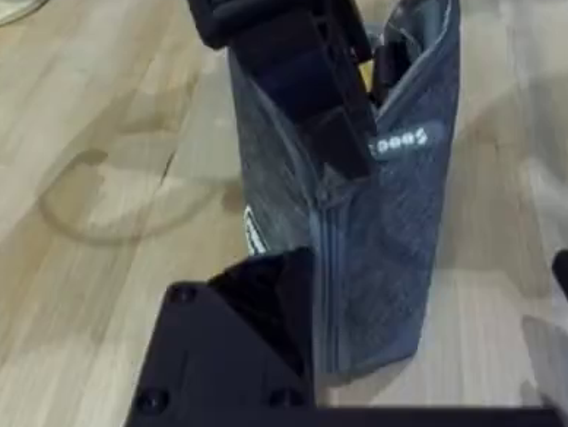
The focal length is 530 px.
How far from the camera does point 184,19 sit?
46.5 cm

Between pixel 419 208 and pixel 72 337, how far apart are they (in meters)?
0.197

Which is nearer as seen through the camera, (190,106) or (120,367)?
(120,367)

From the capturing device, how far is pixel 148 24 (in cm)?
47.1

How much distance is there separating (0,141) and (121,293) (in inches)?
7.15

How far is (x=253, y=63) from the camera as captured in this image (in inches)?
6.05

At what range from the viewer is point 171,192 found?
34.2 cm

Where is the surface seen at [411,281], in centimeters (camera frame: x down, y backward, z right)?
(2.9, -22.4, 5.4)

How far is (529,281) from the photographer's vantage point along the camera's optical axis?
0.861 ft

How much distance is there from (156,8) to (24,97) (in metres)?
0.139

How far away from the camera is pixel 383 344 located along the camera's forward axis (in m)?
0.232

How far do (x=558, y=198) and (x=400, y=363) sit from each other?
13.4 cm

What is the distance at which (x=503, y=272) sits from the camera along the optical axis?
0.268 m

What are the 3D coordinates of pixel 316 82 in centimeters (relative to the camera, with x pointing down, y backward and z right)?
(-3.8, -15.6, 1.0)

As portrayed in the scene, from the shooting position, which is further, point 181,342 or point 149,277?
point 149,277

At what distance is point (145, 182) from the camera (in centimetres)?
35.1

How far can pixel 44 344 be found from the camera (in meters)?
0.288

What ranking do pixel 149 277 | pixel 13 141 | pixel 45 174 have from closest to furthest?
pixel 149 277, pixel 45 174, pixel 13 141

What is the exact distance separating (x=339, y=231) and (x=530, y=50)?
265mm

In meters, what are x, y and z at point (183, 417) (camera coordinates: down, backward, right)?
(0.041, -0.108, -0.020)

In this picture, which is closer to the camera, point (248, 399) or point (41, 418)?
point (248, 399)

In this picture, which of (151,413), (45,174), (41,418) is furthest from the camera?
(45,174)

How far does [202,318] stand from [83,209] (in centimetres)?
24.0
